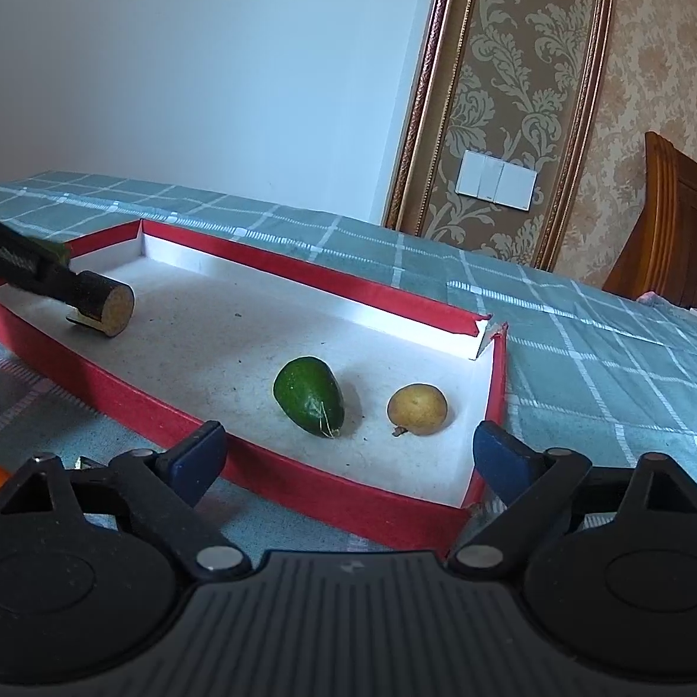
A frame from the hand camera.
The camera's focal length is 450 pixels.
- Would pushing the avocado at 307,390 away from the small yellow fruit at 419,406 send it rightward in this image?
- no
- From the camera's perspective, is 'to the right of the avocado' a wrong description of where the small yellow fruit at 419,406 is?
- no
